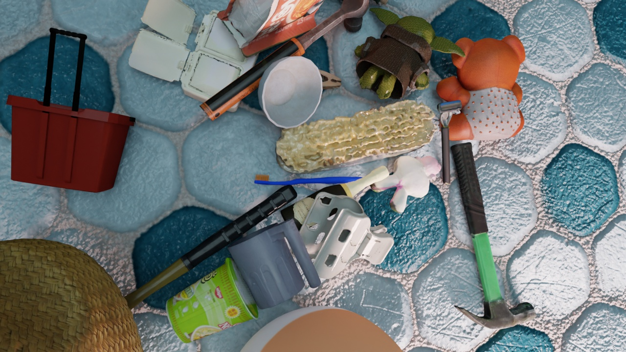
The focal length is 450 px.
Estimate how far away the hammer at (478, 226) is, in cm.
76.7
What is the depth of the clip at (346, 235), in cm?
68.3
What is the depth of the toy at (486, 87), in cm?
76.6
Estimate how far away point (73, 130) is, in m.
0.561
